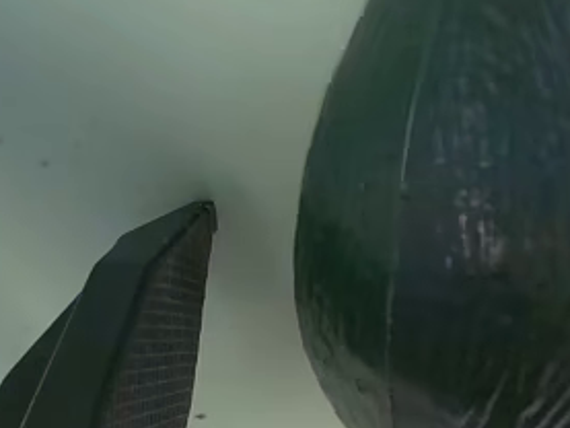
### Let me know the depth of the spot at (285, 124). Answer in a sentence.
Measured from the camera, the spot at (285, 124) is 0.132 m away.

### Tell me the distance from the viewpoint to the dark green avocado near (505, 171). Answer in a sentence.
From the lens, the dark green avocado near (505, 171) is about 0.092 m away.

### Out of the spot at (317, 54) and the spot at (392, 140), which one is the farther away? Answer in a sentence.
Measured from the camera, the farther of the spot at (317, 54) and the spot at (392, 140) is the spot at (317, 54).

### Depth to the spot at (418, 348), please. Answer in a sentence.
The spot at (418, 348) appears at a camera distance of 0.096 m.

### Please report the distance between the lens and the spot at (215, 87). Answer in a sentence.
The z-distance from the camera to the spot at (215, 87) is 0.127 m.

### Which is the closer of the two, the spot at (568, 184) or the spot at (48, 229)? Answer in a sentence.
Checking the spot at (568, 184) against the spot at (48, 229), the one with less depth is the spot at (568, 184).

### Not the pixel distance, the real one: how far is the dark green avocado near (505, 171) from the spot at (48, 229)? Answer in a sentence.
The actual distance between the dark green avocado near (505, 171) and the spot at (48, 229) is close to 0.073 m.

